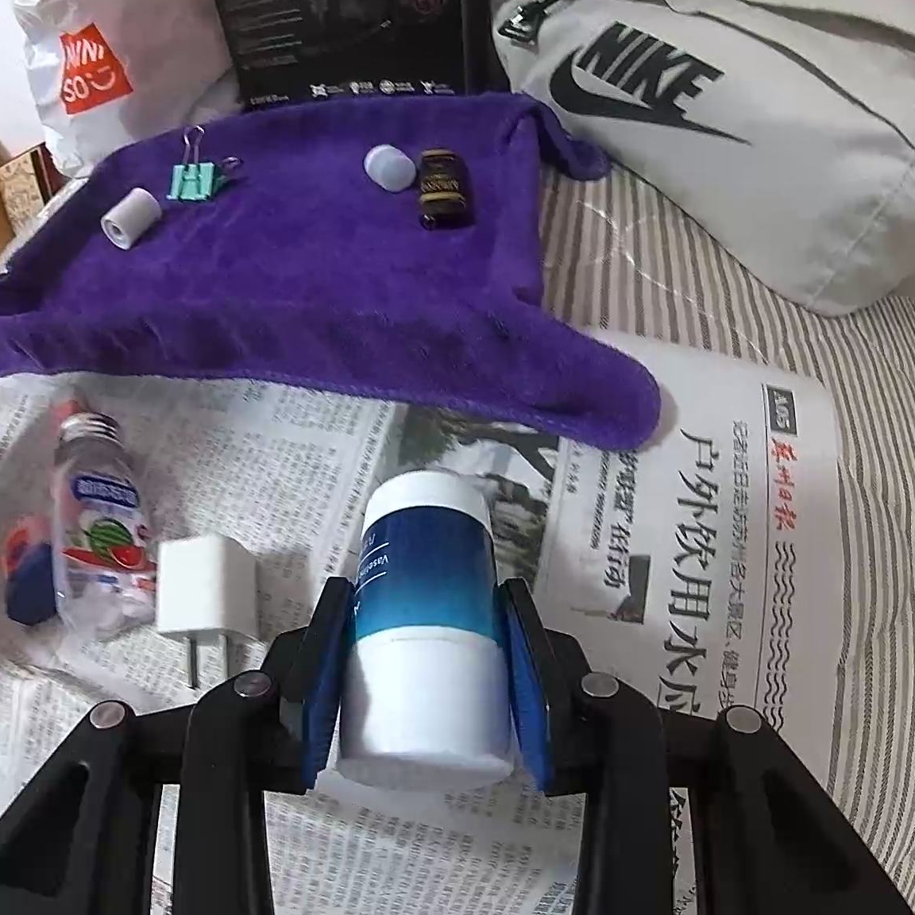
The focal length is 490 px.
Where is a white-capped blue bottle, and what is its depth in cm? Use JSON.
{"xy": [426, 721], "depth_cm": 8.3}
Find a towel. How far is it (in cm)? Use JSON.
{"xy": [303, 277], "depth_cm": 21.3}
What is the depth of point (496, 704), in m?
0.090
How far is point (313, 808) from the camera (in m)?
0.112
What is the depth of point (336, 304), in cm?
15.4
